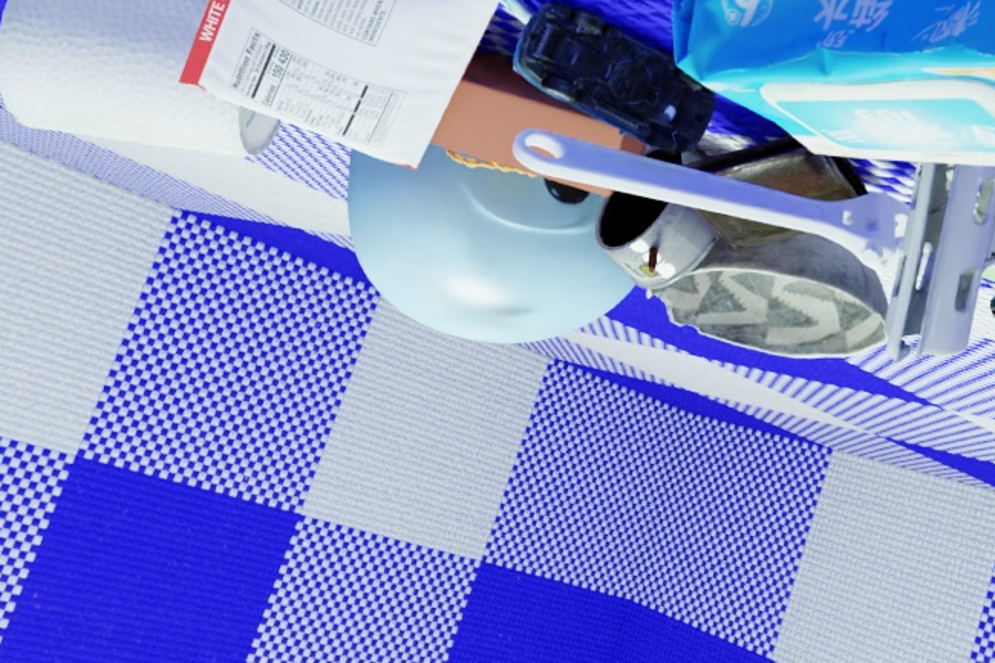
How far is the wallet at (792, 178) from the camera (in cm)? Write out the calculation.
Edge pixels: (700, 214), (861, 178)
Actual size: about 10.5 cm
Size in the image = sqrt((861 - 700)^2 + (214 - 178)^2) = 165 px
Focal length: about 1400 px
Depth = focal length * actual size / size in the image = 1400 * 10.5 / 165 = 89.1 cm
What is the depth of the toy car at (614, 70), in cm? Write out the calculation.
Edge pixels: (522, 28), (709, 123)
Actual size: about 11.8 cm
Size in the image = sqrt((709 - 522)^2 + (123 - 28)^2) = 210 px
Depth = focal length * actual size / size in the image = 1400 * 11.8 / 210 = 78.7 cm
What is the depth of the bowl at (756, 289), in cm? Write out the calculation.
Edge pixels: (654, 295), (886, 296)
Actual size: about 17.1 cm
Size in the image = sqrt((886 - 654)^2 + (296 - 295)^2) = 232 px
Depth = focal length * actual size / size in the image = 1400 * 17.1 / 232 = 103.2 cm
